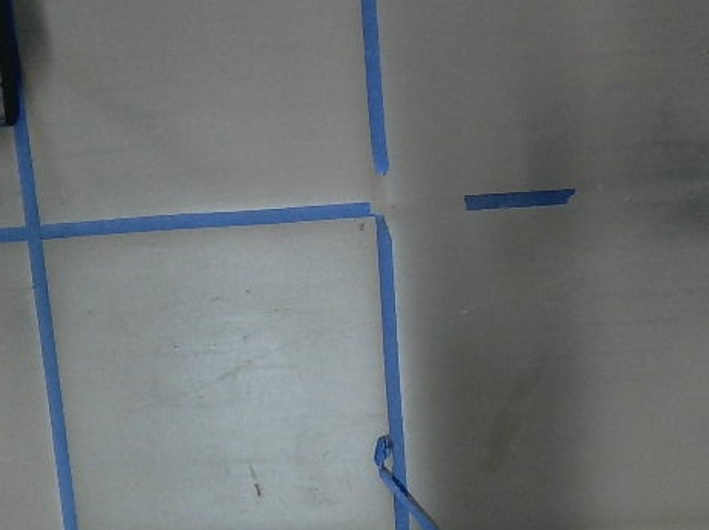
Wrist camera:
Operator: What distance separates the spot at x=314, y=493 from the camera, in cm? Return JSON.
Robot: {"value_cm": 50.7}
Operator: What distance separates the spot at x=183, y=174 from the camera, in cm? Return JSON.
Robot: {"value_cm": 49.1}
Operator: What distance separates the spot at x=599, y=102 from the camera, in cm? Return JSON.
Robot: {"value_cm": 46.6}
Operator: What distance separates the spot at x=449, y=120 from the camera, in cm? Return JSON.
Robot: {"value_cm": 47.4}
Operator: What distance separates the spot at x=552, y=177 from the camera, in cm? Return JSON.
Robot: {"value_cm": 47.3}
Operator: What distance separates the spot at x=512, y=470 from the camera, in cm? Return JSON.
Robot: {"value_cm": 49.5}
